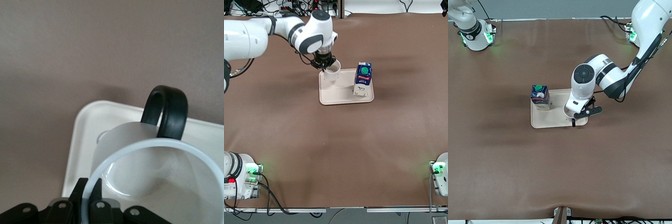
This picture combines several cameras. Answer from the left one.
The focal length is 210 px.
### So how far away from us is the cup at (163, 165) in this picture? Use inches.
6.7in

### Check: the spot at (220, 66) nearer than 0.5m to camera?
yep

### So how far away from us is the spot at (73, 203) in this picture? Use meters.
0.121m

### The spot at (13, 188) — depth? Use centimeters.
27.0cm

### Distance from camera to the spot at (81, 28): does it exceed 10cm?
yep

